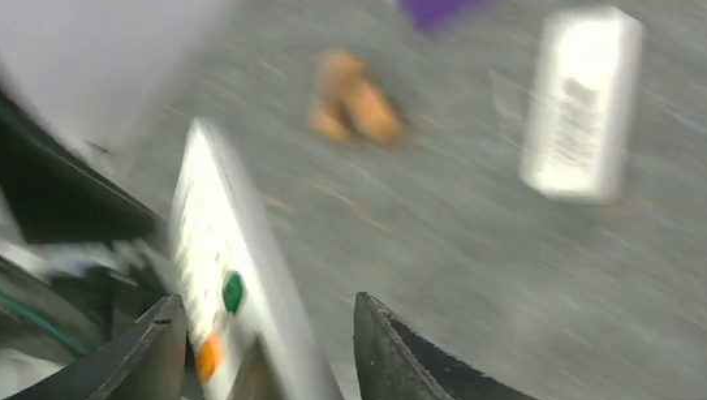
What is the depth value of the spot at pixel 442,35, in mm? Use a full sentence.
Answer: The spot at pixel 442,35 has a depth from the camera of 503 millimetres.
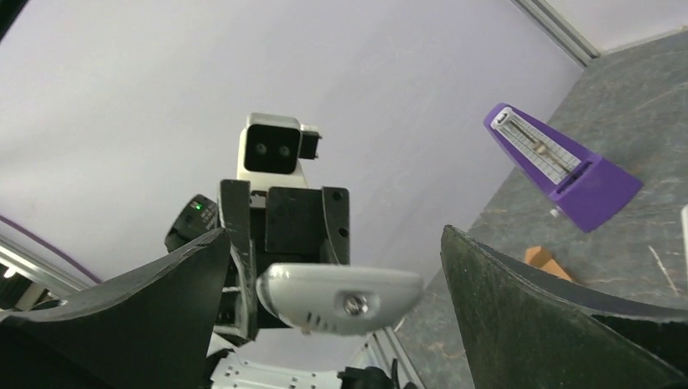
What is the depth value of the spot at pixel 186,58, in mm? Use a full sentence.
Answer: The spot at pixel 186,58 has a depth from the camera of 677 millimetres.
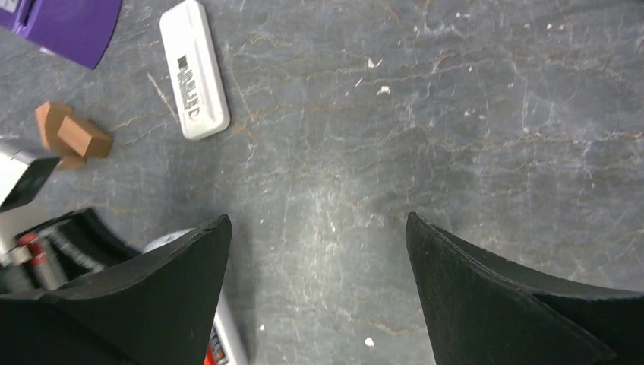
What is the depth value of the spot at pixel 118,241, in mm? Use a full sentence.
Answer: The spot at pixel 118,241 has a depth from the camera of 261 millimetres.
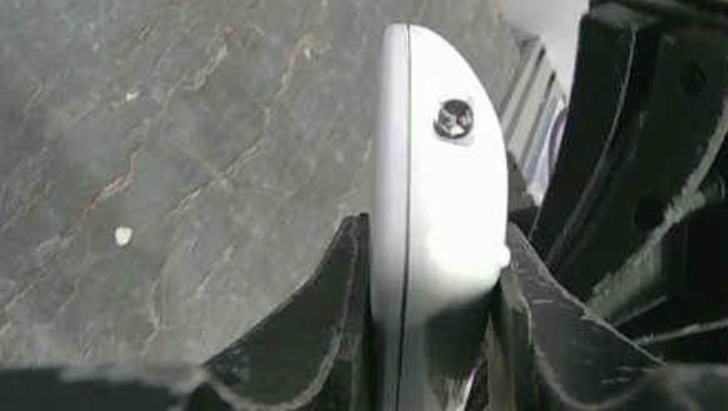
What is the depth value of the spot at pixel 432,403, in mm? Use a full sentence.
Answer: The spot at pixel 432,403 has a depth from the camera of 114 millimetres.
